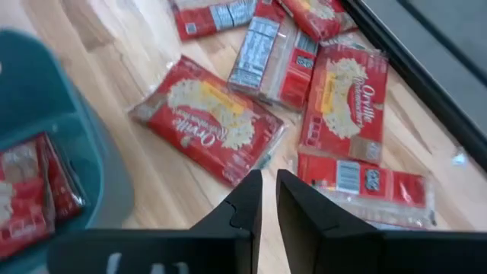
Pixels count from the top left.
Operator: Which direction in the image, down or up, should the packet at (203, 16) be moved toward the red popcorn bag at (218, 128)?
Robot: Down
Operator: Robot gripper fingers open to 57 mm: is the red popcorn bag at (218, 128) narrow enough to fit between them? Answer yes or no.
Robot: No
